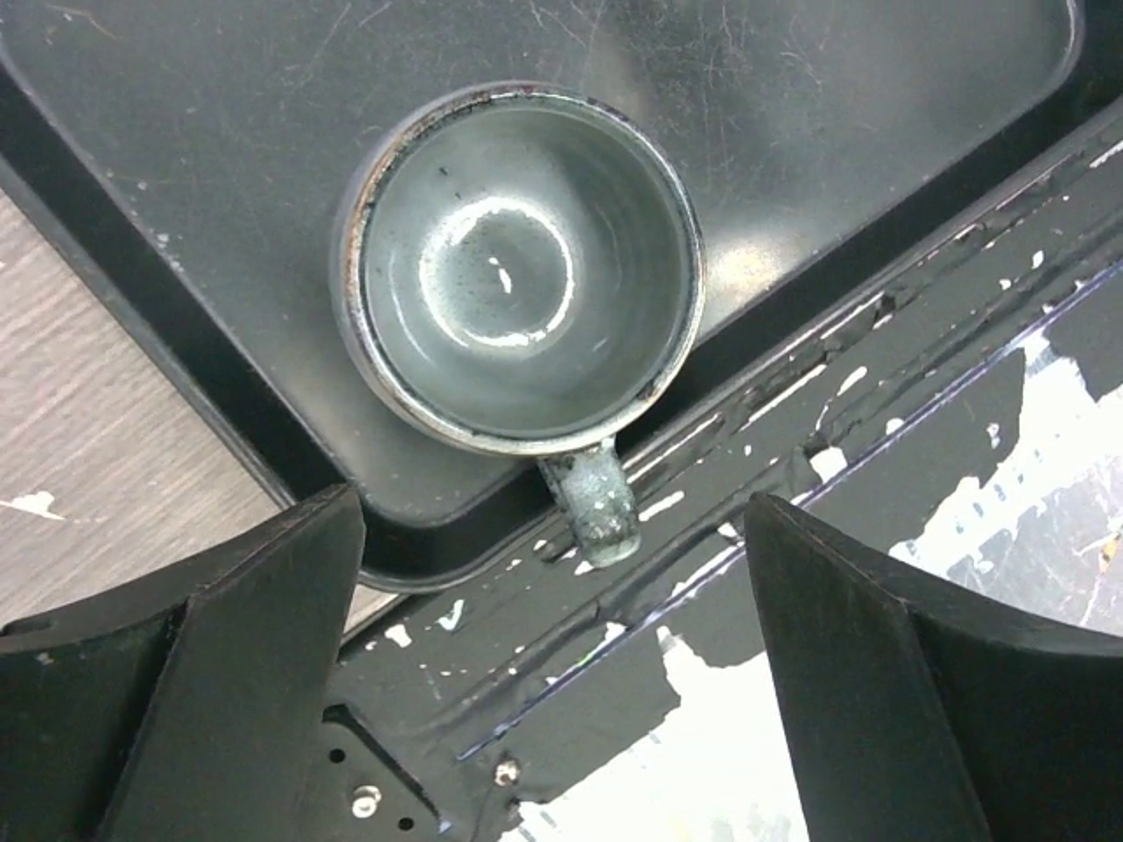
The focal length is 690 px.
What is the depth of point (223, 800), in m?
0.089
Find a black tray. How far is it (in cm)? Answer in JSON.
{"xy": [185, 141], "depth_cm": 20.7}
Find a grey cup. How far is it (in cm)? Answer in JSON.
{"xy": [520, 267], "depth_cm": 23.0}
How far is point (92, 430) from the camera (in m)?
0.220
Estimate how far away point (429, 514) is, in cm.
24.5
